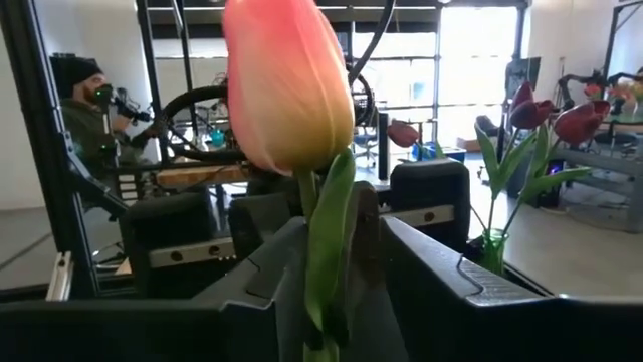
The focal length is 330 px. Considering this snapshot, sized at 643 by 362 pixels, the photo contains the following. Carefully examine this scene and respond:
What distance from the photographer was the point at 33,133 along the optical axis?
47.9cm

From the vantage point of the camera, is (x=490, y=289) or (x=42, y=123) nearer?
(x=490, y=289)

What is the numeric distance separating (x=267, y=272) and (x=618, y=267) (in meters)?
2.79

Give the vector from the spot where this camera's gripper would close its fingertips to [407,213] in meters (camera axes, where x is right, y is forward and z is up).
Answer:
(0.039, 0.076, -0.002)

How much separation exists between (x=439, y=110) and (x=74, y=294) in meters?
4.75

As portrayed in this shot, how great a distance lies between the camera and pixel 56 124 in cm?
48.7

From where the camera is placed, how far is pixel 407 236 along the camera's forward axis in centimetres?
8.8

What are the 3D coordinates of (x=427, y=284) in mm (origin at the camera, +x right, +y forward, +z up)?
(24, 72, -24)

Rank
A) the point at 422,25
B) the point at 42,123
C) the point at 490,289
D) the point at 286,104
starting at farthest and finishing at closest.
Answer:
the point at 422,25, the point at 42,123, the point at 286,104, the point at 490,289

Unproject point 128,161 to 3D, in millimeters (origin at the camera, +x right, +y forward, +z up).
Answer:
(-1003, 1703, 85)

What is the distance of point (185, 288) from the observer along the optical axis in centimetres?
17.8

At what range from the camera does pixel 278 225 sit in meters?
0.16

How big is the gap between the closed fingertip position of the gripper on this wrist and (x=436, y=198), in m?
0.10

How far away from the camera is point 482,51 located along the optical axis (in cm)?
453.7

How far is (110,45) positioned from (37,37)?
387.9cm

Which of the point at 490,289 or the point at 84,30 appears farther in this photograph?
the point at 84,30

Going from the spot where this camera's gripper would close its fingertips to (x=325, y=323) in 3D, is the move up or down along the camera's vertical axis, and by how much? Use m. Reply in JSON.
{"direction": "down", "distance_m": 0.026}

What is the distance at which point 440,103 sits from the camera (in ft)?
15.18

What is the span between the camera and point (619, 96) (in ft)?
9.59

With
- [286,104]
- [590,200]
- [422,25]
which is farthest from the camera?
[422,25]

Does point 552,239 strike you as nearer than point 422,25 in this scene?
Yes

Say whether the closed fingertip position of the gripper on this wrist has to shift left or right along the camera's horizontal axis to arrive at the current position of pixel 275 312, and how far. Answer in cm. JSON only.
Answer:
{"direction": "left", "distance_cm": 1.8}

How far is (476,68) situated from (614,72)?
1.62 m

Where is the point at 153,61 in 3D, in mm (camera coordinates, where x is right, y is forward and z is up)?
(-782, 1526, 543)

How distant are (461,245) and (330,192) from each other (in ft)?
0.45

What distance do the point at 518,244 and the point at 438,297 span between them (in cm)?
280.5

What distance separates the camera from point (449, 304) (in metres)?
0.06
